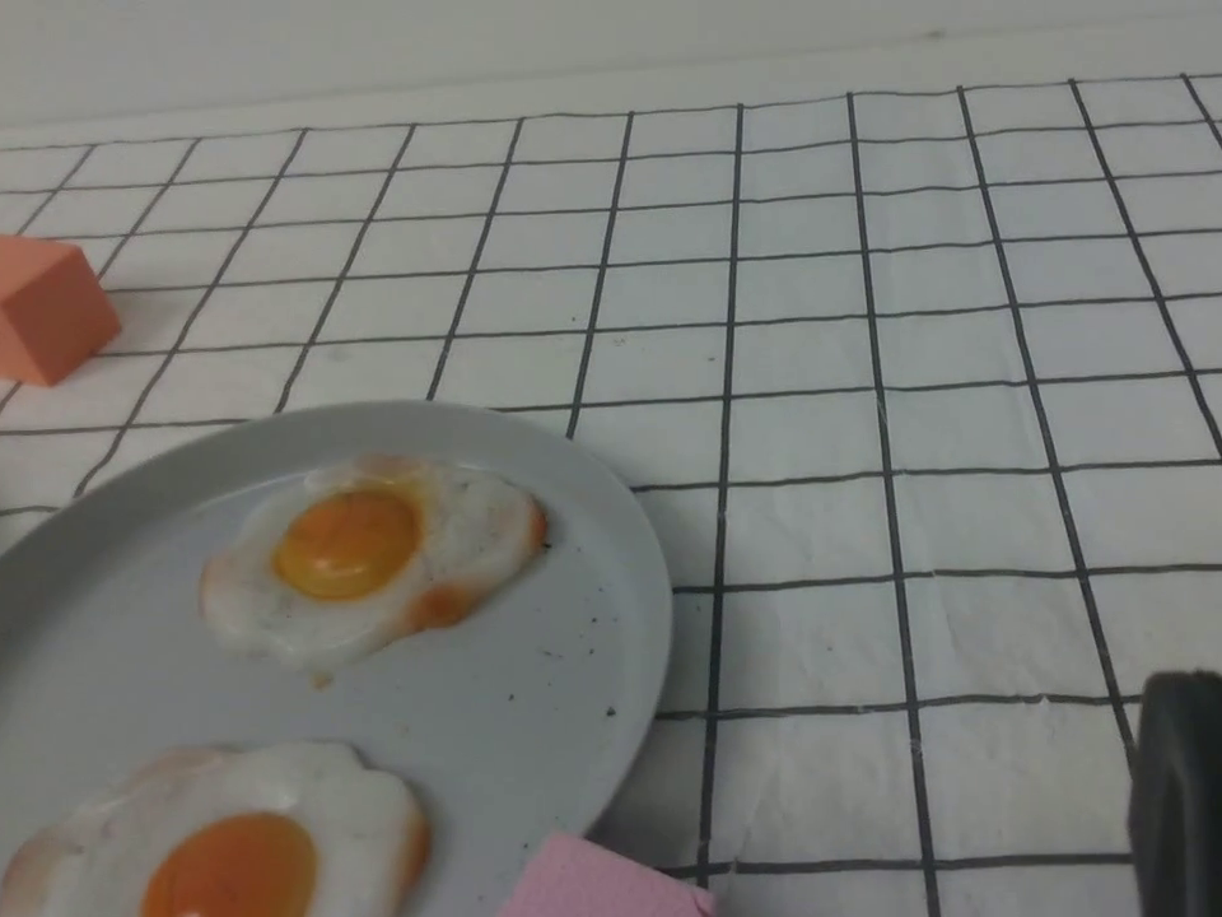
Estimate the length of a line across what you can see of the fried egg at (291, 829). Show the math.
Real span: about 8.5 cm
Edge pixels: (43, 829), (429, 829)
Span in pixels = 429 - 43 = 386 px
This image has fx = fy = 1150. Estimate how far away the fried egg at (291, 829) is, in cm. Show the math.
Distance from the camera = focal length * real span / span in pixels = 1150 * 8.5 / 386 = 25.3 cm
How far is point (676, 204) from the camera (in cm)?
44.5
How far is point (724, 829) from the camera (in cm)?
24.9
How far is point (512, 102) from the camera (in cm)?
51.5
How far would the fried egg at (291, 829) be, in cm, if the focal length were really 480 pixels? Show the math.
Distance from the camera = focal length * real span / span in pixels = 480 * 8.5 / 386 = 10.6 cm
